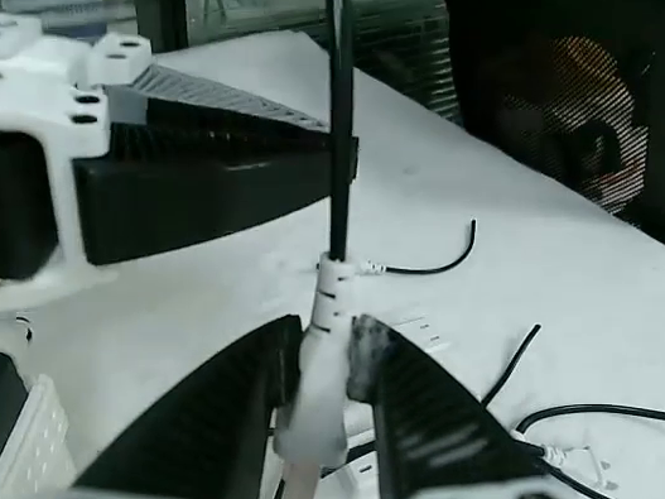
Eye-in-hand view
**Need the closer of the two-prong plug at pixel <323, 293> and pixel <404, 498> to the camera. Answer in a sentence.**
Of the two-prong plug at pixel <323, 293> and pixel <404, 498>, the lower depth value goes to pixel <404, 498>.

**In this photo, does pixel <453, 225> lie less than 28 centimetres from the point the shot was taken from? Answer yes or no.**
No.

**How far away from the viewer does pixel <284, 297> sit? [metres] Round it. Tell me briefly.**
Pixel <284, 297> lies at roughly 0.41 metres from the camera.

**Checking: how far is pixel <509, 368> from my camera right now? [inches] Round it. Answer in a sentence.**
From where the picture was taken, pixel <509, 368> is about 15 inches away.

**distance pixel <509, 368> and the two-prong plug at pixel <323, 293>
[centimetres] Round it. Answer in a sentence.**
The estimated distance from the two-prong plug at pixel <323, 293> to pixel <509, 368> is 29 centimetres.

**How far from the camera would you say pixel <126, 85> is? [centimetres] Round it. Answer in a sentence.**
From the viewpoint of this photo, pixel <126, 85> is 15 centimetres away.

